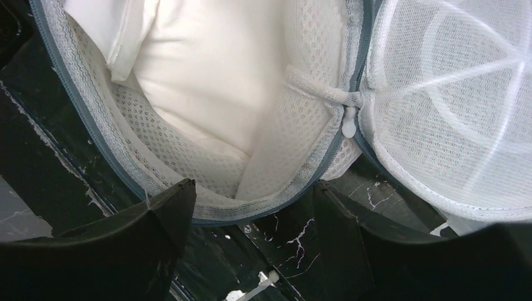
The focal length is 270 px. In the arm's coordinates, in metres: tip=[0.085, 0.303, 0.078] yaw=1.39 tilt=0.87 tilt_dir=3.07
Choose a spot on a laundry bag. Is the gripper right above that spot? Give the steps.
Laundry bag: at (237, 94)
Spot straight below the gripper: (255, 182)
Offset right in the image ≈ -0.012 m
Offset up in the image ≈ 0.054 m
Image right, in the arm's axes = (cos(yaw), sin(yaw)) = (cos(1.39), sin(1.39)) = (0.180, 0.984)
Image up, in the arm's axes = (-sin(yaw), cos(yaw)) = (-0.984, 0.180)
Move = offset right · image right + offset up · image up = -0.012 · (0.180, 0.984) + 0.054 · (-0.984, 0.180) = (-0.055, -0.002) m
New position = tip + move = (0.085, 0.303) + (-0.055, -0.002) = (0.030, 0.301) m
Distance to move = √((-0.055)² + (-0.002)²) = 0.055 m
Lined up (within 0.02 m)? 0.055 ≥ 0.02, so no
